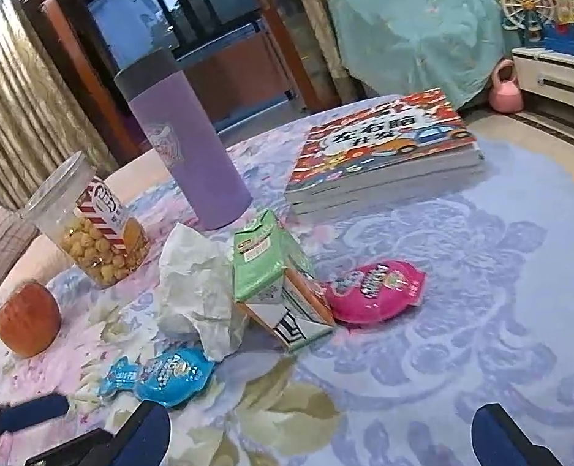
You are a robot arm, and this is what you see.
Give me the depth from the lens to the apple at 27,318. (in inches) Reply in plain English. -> From the viewpoint of this photo, the apple at 27,318 is 14.1 inches away.
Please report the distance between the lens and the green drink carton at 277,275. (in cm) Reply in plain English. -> The camera sees the green drink carton at 277,275 at a depth of 17.9 centimetres.
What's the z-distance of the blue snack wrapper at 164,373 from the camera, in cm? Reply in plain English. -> Along the camera's viewing axis, the blue snack wrapper at 164,373 is 20.2 centimetres out.
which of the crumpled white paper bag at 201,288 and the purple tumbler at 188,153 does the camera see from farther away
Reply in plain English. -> Of the crumpled white paper bag at 201,288 and the purple tumbler at 188,153, the more remote from the camera is the purple tumbler.
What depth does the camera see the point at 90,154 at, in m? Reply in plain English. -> The range from the camera to the point at 90,154 is 2.395 metres.
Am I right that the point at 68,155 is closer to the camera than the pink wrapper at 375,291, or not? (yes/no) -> no
